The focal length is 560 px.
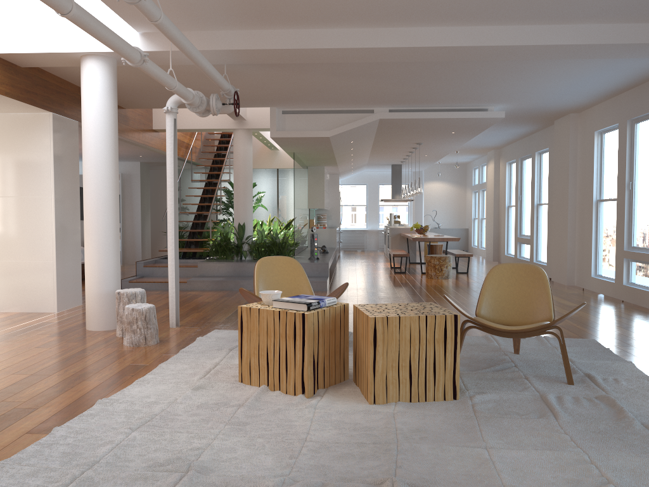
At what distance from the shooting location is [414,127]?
29.5ft

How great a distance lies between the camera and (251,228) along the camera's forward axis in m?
9.63

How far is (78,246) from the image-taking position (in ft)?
22.8

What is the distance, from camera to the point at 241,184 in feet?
31.2

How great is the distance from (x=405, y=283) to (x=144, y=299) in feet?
16.5

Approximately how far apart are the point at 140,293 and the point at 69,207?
224 centimetres

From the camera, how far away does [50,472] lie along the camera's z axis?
7.87ft

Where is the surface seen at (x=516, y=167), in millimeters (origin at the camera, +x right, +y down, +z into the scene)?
(4137, -1643, 12089)

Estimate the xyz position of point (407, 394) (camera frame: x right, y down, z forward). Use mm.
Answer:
(489, 884, 3300)

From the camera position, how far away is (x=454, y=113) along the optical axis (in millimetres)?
8153

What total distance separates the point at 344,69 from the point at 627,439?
462 centimetres

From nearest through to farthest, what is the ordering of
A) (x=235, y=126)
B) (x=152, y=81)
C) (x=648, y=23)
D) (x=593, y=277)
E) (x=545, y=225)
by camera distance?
(x=648, y=23), (x=152, y=81), (x=593, y=277), (x=235, y=126), (x=545, y=225)

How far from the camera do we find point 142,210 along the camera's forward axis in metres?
13.0

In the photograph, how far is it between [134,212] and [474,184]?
957cm

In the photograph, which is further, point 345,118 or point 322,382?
point 345,118

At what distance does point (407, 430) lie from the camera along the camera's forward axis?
9.44 ft

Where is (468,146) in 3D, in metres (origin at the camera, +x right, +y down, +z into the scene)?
(3.30, -2.23, 12.88)

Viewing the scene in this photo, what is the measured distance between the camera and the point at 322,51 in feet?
17.1

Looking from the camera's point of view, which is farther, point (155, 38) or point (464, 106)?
point (464, 106)

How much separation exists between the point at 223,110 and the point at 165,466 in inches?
171

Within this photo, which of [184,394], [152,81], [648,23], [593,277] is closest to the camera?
[184,394]

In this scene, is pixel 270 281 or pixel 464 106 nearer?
pixel 270 281

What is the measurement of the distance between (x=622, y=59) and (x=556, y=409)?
13.9 feet
